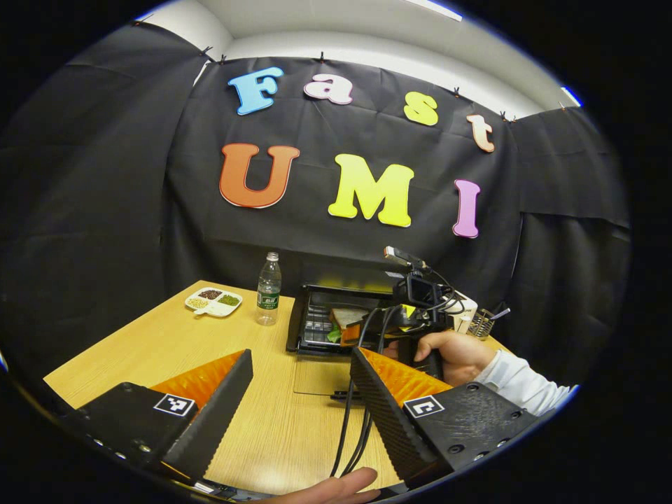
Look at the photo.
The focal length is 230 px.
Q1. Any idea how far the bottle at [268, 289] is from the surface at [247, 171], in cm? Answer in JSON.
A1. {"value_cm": 52.8}

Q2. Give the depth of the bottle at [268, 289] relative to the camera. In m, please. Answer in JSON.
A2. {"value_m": 0.529}

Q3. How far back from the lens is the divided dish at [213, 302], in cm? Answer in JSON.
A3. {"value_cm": 55.1}

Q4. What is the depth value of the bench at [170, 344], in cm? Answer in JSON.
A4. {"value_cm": 33.9}

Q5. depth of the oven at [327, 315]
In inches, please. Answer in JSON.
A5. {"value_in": 22.6}

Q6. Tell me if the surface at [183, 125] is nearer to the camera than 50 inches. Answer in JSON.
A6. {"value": true}

